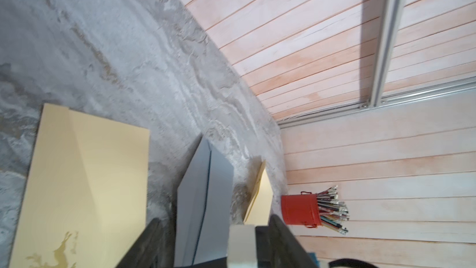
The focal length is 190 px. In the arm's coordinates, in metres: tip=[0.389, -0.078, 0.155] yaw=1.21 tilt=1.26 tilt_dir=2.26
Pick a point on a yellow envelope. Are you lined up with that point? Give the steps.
Yellow envelope: pixel (84, 207)
Where the gripper would land if it went straight down: (76, 226)
Error right in the image ≈ 0.001 m
Error up in the image ≈ 0.013 m
Image right, in the arm's axes = (cos(yaw), sin(yaw)) = (cos(1.21), sin(1.21)) = (0.353, 0.936)
Image up, in the arm's axes = (-sin(yaw), cos(yaw)) = (-0.936, 0.353)
Move = error right × image right + error up × image up = 0.001 × (0.353, 0.936) + 0.013 × (-0.936, 0.353) = (-0.012, 0.006) m
Goal = tip + move = (0.389, -0.078) + (-0.012, 0.006) = (0.377, -0.072) m
Length of the move = √((-0.012)² + 0.006²) = 0.013 m
Lined up (within 0.02 m)? 0.013 < 0.02, so yes
